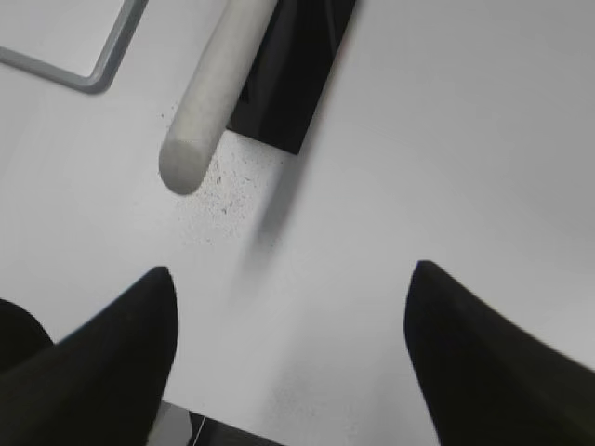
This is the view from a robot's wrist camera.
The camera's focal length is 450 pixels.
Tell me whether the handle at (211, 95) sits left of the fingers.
yes

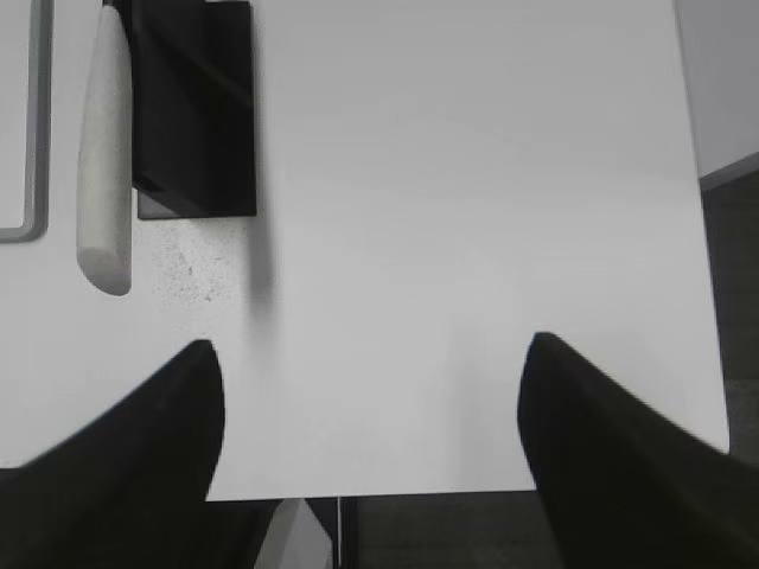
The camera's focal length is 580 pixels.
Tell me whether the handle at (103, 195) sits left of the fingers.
yes

